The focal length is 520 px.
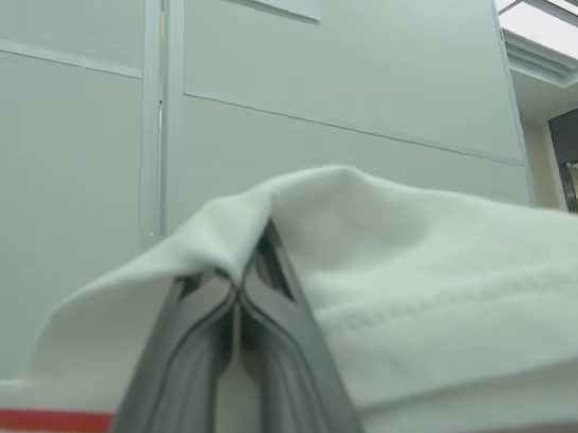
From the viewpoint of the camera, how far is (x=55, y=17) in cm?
58.9

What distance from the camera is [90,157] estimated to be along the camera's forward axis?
1.915 ft

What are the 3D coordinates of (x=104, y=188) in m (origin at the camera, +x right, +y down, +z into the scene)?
(-0.217, -0.034, 0.587)

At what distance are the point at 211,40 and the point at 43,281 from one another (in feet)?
1.300

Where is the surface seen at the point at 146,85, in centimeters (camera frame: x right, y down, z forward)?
(-18.3, -17.1, 64.1)

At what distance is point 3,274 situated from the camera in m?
0.510

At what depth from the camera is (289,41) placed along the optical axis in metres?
0.783

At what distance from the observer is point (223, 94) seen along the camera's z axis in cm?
70.2

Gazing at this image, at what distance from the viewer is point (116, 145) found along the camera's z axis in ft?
1.994

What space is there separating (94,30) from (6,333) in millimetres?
376

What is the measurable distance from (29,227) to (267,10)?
47.2 centimetres

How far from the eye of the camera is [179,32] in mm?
675

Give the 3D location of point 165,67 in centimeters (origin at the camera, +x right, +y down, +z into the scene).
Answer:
(-16.2, -19.9, 65.9)

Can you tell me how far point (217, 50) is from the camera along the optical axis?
71.0cm

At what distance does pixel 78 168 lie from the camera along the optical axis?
0.572 meters

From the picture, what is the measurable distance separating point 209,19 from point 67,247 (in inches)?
14.90
